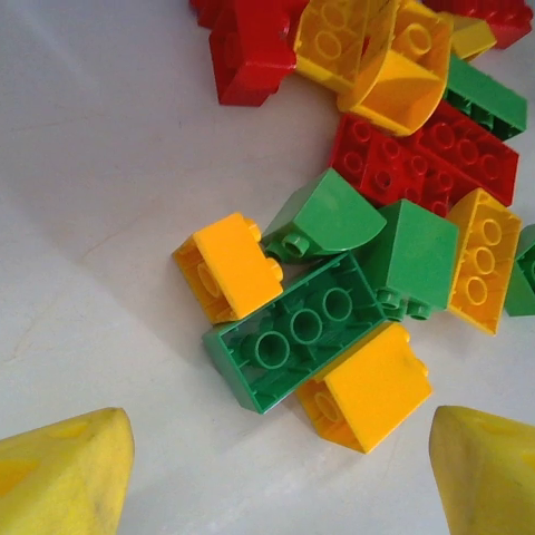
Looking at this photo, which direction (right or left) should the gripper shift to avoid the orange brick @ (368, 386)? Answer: left
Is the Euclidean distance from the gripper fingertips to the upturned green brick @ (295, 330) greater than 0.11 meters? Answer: no
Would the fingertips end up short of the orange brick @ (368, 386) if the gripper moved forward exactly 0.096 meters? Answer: no
